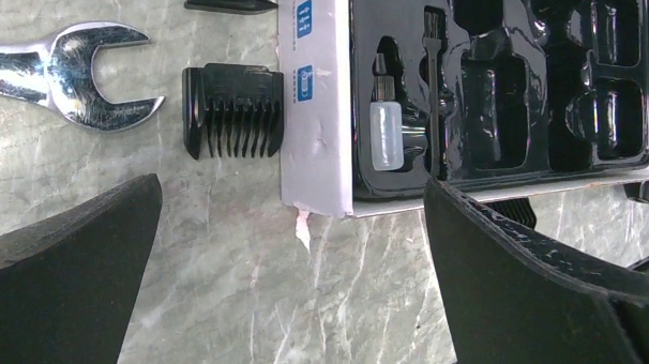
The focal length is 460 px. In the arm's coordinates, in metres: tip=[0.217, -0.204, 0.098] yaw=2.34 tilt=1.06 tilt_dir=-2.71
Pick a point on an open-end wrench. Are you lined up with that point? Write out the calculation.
Open-end wrench: at (17, 72)
Going straight down, the gripper lands at: (205, 180)
Error right in the picture ≈ -0.080 m
Error up in the picture ≈ 0.043 m
Picture right, in the arm's axes = (cos(yaw), sin(yaw)) = (cos(2.34), sin(2.34)) = (-0.696, 0.718)
Picture up, in the arm's axes = (-sin(yaw), cos(yaw)) = (-0.718, -0.696)
Move = error right × picture right + error up × picture up = -0.080 × (-0.696, 0.718) + 0.043 × (-0.718, -0.696) = (0.025, -0.087) m
New position = tip + move = (0.217, -0.204) + (0.025, -0.087) = (0.242, -0.291) m
Length of the move = √(0.025² + (-0.087)²) = 0.091 m
Lined up (within 0.02 m)? 0.091 ≥ 0.02, so no
